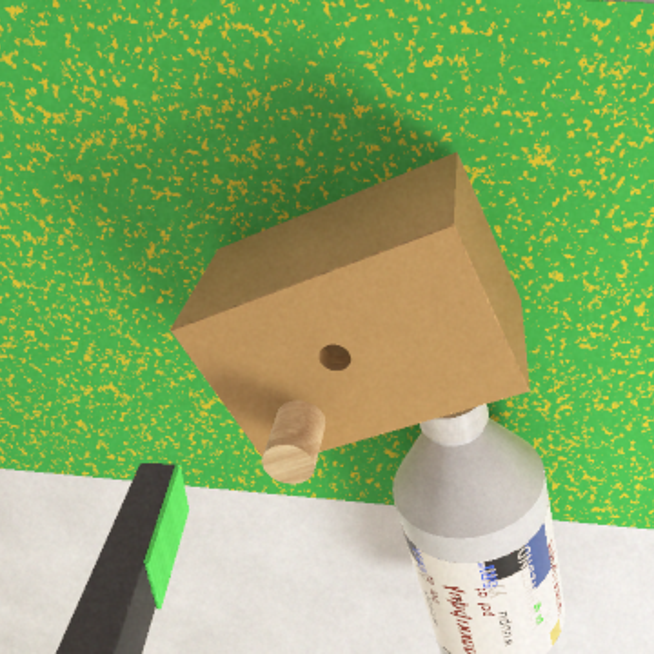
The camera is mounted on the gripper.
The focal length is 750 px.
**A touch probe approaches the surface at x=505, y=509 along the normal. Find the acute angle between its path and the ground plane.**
43°.

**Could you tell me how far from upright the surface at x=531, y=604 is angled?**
53°.

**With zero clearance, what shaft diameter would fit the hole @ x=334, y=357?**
0.5 inches.

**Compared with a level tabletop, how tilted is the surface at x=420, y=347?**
0°.

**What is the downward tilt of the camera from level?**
55°.

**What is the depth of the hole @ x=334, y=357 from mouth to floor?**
0.4 inches.

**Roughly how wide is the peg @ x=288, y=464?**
0.8 inches.

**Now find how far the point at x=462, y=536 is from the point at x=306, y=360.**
4.1 inches.

